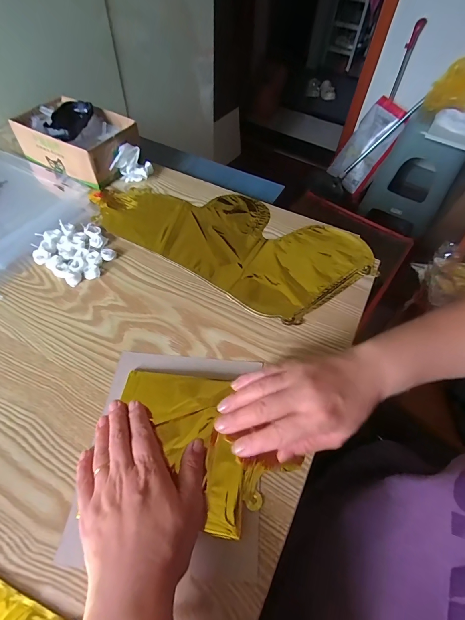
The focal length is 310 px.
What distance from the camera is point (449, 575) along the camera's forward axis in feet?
0.594

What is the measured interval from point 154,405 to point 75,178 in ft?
1.469

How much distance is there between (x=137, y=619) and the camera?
0.625 feet

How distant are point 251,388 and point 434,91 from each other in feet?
6.247

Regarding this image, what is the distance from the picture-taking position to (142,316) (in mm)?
401

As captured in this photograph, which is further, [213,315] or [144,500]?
[213,315]

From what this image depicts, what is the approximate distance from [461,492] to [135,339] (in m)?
0.330

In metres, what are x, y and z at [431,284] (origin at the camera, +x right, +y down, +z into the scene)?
(0.508, -0.066, 0.788)

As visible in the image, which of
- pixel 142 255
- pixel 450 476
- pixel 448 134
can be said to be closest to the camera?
pixel 450 476

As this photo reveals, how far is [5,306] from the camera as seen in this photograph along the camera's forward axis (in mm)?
403

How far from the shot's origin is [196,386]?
33.6 centimetres

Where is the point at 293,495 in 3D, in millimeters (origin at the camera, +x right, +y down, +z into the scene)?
(57, 170, 291)

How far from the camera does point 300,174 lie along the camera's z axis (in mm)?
1809

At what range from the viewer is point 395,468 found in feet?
1.313

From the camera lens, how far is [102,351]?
1.217 feet

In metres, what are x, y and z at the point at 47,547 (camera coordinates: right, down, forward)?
(-0.152, 0.195, 0.266)

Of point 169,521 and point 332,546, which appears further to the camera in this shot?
point 332,546

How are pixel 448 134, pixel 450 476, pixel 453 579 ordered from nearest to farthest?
1. pixel 453 579
2. pixel 450 476
3. pixel 448 134

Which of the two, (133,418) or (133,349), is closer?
(133,418)

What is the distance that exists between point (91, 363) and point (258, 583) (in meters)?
0.262

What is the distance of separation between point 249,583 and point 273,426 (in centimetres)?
12.1

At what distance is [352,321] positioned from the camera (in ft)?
1.337

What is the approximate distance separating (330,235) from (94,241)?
0.364m
